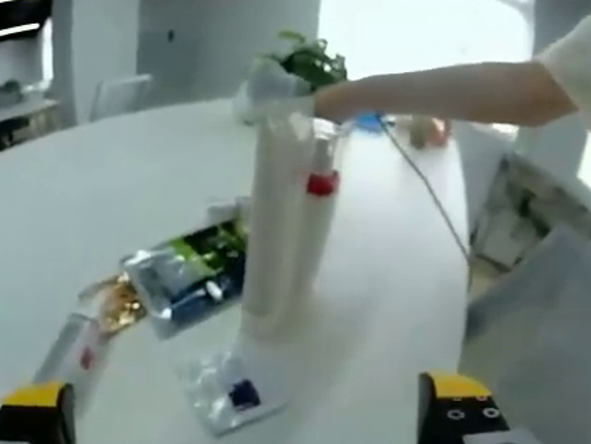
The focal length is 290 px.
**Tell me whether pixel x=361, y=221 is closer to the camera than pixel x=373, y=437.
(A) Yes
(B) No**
(B) No

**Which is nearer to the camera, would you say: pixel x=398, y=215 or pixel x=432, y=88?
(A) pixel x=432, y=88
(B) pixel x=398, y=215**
(A) pixel x=432, y=88

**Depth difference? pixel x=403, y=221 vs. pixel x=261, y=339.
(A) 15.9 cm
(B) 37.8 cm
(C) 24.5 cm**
(C) 24.5 cm

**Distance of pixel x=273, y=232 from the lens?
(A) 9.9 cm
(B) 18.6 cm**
(B) 18.6 cm

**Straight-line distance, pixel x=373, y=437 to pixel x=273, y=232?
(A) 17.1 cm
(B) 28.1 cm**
(A) 17.1 cm

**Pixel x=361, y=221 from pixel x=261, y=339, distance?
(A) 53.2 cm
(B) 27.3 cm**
(B) 27.3 cm

